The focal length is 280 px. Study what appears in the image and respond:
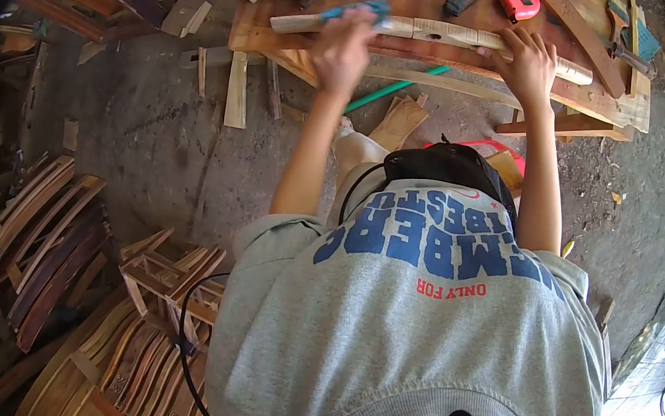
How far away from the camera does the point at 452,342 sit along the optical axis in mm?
168

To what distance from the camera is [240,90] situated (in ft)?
4.24

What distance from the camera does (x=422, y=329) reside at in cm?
18.3

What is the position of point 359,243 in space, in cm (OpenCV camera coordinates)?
(2.1, 2.8, 21.7)

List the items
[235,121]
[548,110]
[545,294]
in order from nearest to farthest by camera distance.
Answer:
1. [545,294]
2. [548,110]
3. [235,121]

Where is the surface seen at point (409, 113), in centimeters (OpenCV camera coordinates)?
(33.2, -42.9, 117.0)

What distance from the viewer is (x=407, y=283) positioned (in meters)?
0.20

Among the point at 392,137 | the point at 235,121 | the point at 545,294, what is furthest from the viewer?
the point at 235,121

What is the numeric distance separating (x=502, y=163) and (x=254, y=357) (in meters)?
0.78

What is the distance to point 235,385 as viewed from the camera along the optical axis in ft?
0.50

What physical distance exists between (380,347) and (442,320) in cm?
5.3

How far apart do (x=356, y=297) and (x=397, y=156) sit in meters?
0.28

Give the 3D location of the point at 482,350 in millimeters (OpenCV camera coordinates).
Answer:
(105, 102, 160)

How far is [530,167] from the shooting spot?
1.008 ft

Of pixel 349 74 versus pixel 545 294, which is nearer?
pixel 545 294

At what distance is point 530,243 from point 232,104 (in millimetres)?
1412

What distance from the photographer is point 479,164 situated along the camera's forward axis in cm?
37.0

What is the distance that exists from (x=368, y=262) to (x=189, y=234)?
5.459 ft

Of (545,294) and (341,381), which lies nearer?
(341,381)

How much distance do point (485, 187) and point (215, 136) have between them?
141.3 centimetres

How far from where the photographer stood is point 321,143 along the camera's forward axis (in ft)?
1.25

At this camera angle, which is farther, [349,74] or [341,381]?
[349,74]

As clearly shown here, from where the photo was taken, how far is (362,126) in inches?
49.42
